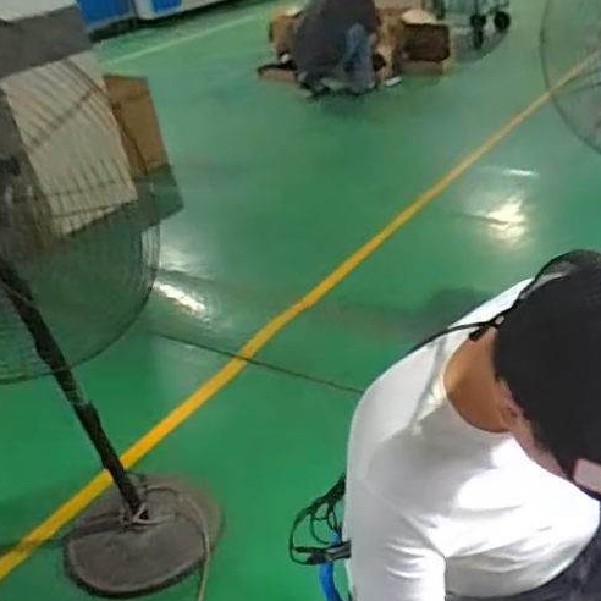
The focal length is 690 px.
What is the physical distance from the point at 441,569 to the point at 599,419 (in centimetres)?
27.5

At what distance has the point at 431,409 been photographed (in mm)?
710

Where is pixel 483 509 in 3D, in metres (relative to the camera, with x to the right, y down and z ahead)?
(0.212, 0.243, 0.747)

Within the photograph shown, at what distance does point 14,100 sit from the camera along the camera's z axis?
2522 millimetres

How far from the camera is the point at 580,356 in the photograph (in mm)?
538

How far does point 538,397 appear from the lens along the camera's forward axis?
584 millimetres

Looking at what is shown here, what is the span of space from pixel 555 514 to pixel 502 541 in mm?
82

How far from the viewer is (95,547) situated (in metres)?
1.894

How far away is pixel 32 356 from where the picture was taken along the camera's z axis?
1.510 metres

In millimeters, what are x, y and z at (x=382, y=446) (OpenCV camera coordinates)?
(91, 157, 708)

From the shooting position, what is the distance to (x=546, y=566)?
870 millimetres

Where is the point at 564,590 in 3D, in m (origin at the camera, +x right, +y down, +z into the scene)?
(0.388, 0.425, 0.919)

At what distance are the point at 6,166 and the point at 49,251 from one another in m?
0.159

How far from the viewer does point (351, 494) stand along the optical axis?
0.753 m

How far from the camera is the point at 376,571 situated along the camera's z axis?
2.410 ft
